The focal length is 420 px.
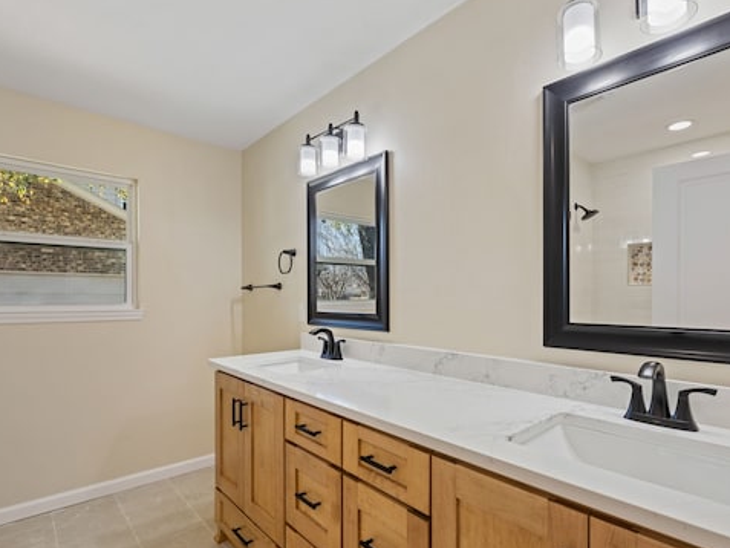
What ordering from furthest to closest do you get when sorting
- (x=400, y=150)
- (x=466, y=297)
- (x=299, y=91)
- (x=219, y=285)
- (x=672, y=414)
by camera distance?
1. (x=219, y=285)
2. (x=299, y=91)
3. (x=400, y=150)
4. (x=466, y=297)
5. (x=672, y=414)

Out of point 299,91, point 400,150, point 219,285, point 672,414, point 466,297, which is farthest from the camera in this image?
point 219,285

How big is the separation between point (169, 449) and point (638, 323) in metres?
3.05

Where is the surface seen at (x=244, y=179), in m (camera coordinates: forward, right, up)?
(3.42, -0.92, 0.73)

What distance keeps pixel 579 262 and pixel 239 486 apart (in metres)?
1.73

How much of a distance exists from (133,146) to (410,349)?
2361 millimetres

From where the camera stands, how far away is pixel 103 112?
9.20 feet

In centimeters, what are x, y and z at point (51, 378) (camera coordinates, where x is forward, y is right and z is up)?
(262, -182, -63)

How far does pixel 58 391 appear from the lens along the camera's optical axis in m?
2.64

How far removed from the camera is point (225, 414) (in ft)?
6.76

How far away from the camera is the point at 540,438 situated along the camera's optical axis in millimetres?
1016

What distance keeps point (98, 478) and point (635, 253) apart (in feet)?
10.5

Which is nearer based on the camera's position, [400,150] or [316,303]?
[400,150]

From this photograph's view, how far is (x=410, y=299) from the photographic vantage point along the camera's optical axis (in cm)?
189

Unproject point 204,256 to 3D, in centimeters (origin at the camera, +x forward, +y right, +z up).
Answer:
(323, -117, 12)

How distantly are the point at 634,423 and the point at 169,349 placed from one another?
114 inches

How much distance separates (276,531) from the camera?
5.29ft

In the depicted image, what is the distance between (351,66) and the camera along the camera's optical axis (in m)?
2.19

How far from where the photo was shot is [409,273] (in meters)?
1.90

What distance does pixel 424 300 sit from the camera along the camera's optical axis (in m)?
1.82

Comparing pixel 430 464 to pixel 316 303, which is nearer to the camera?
pixel 430 464

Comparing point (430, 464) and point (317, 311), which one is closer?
point (430, 464)

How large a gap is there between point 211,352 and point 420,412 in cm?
243
